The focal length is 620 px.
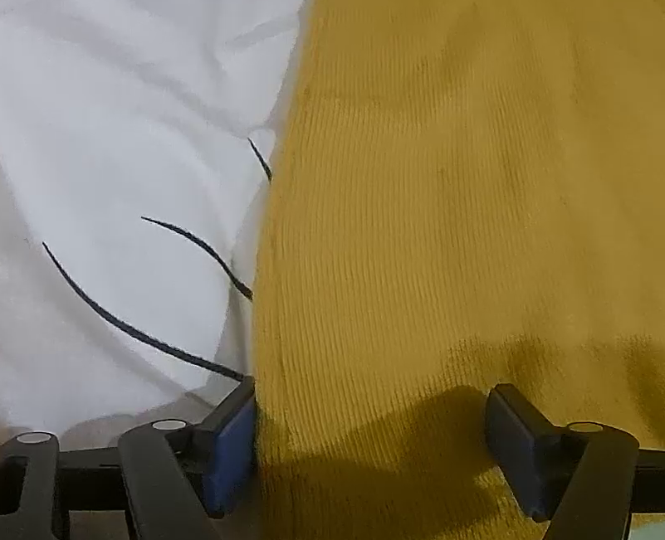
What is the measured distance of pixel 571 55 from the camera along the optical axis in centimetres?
21.7

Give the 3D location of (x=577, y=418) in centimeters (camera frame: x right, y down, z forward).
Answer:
(6.4, 4.0, 15.1)

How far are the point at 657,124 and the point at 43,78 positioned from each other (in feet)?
0.713

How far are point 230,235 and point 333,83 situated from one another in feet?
0.192

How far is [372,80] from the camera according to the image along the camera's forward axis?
0.610 ft

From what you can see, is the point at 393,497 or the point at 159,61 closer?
the point at 393,497

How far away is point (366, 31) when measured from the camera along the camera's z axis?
19.7cm

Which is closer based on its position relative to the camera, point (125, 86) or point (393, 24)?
point (125, 86)

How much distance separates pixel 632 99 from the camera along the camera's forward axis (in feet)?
0.698

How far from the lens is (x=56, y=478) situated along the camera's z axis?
0.274 feet

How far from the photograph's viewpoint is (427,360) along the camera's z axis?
0.148 meters

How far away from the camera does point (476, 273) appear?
0.531 ft

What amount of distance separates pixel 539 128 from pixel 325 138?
0.075 meters

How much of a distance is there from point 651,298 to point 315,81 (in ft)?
0.405

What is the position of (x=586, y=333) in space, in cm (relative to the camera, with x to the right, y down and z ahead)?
(7.1, 1.8, 16.2)

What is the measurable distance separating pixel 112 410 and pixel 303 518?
0.049 meters

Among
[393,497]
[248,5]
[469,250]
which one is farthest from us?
[248,5]

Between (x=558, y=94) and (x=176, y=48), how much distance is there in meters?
0.132

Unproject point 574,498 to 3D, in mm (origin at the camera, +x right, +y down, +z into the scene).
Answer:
(33, 32, 76)

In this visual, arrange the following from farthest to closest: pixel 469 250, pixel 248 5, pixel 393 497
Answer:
pixel 248 5, pixel 469 250, pixel 393 497

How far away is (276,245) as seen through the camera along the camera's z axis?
15.3 centimetres

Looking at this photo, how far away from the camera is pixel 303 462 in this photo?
134mm
